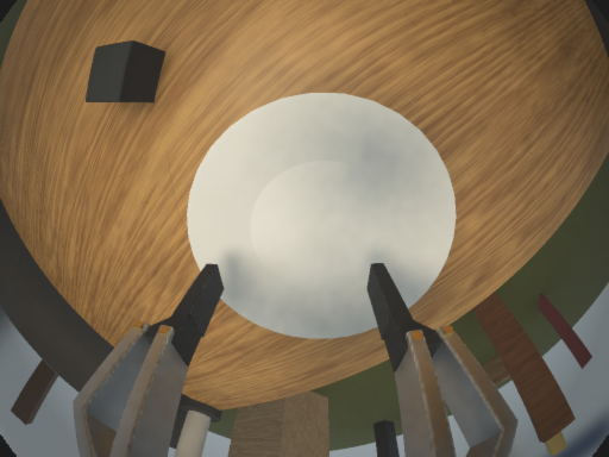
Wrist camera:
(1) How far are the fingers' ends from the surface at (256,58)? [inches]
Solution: 5.2 inches
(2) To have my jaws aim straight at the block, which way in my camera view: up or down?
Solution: up
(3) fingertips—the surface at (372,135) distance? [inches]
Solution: 3.6 inches
